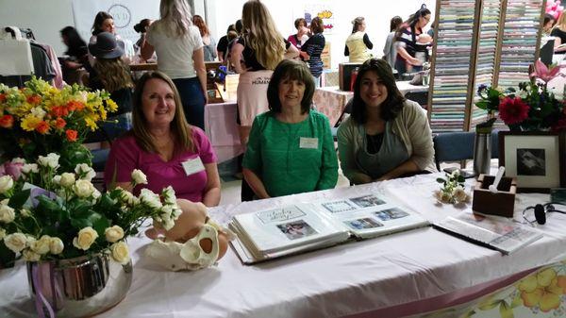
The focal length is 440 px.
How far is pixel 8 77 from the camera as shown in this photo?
3.05 m

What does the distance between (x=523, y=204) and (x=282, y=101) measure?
44.9 inches

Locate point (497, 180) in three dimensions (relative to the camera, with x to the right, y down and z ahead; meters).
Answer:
(0.73, 0.07, 1.51)

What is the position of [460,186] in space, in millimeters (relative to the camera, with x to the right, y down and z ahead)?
(658, 101, 1636)

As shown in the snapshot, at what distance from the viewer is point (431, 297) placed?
118 cm

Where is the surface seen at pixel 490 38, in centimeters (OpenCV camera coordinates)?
(159, -93, 340)

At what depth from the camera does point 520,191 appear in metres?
1.67

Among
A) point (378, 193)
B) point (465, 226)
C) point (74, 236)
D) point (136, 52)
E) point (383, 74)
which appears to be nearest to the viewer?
point (74, 236)

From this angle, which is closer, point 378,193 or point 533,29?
point 378,193

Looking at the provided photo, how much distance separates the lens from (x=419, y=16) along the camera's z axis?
5578 millimetres

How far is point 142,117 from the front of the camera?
6.07 feet

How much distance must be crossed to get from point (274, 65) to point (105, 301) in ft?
8.97

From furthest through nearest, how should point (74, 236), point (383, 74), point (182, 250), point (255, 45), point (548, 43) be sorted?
point (548, 43)
point (255, 45)
point (383, 74)
point (182, 250)
point (74, 236)

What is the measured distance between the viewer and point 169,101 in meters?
1.84

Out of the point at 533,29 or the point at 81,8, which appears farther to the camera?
the point at 81,8

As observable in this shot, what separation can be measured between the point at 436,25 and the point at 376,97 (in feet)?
5.01

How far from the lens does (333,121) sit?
4.48 m

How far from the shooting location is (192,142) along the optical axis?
6.28 ft

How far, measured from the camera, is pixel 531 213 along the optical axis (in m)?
1.48

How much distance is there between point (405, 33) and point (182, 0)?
357cm

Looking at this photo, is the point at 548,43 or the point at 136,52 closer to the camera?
the point at 548,43

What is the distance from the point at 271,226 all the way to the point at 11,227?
2.26 feet

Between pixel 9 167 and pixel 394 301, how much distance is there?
1.20 meters
